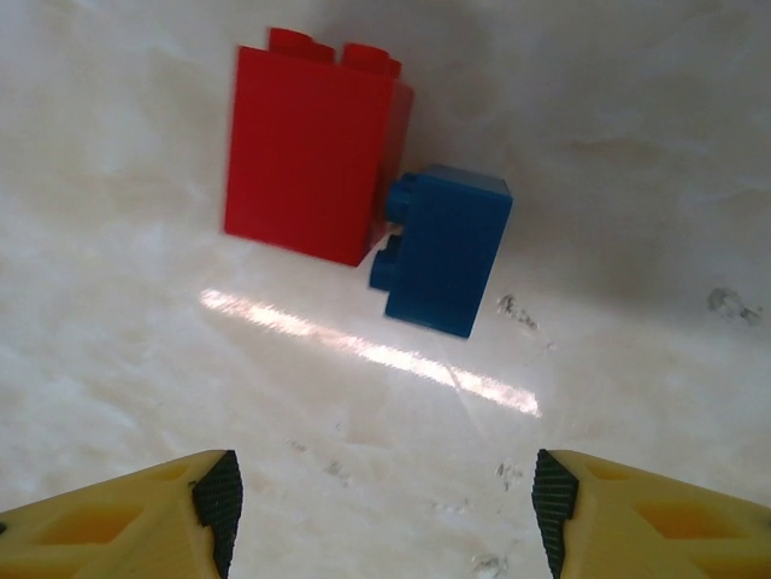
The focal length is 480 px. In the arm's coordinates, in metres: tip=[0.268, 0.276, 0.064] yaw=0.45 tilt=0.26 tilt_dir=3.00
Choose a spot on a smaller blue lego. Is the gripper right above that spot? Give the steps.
Smaller blue lego: pixel (445, 247)
Spot straight below the gripper: (423, 363)
Gap right in the picture ≈ 0.008 m
Gap up in the picture ≈ 0.042 m
Picture right, in the arm's axes = (cos(yaw), sin(yaw)) = (cos(0.45), sin(0.45)) = (0.900, 0.435)
Picture up, in the arm's axes = (-sin(yaw), cos(yaw)) = (-0.435, 0.900)
Move = gap right · picture right + gap up · picture up = 0.008 · (0.900, 0.435) + 0.042 · (-0.435, 0.900) = (-0.011, 0.041) m
Target = tip + move = (0.268, 0.276) + (-0.011, 0.041) = (0.257, 0.317) m
Length of the move = √((-0.011)² + 0.041²) = 0.042 m
Lined up (within 0.02 m)? 0.042 ≥ 0.02, so no
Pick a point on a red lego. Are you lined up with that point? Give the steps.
Red lego: pixel (316, 150)
Spot straight below the gripper: (423, 363)
Gap right in the picture ≈ -0.018 m
Gap up in the picture ≈ 0.061 m
Picture right, in the arm's axes = (cos(yaw), sin(yaw)) = (cos(0.45), sin(0.45)) = (0.900, 0.435)
Picture up, in the arm's axes = (-sin(yaw), cos(yaw)) = (-0.435, 0.900)
Move = gap right · picture right + gap up · picture up = -0.018 · (0.900, 0.435) + 0.061 · (-0.435, 0.900) = (-0.043, 0.047) m
Target = tip + move = (0.268, 0.276) + (-0.043, 0.047) = (0.225, 0.323) m
Length of the move = √((-0.043)² + 0.047²) = 0.064 m
Lined up (within 0.02 m)? 0.064 ≥ 0.02, so no
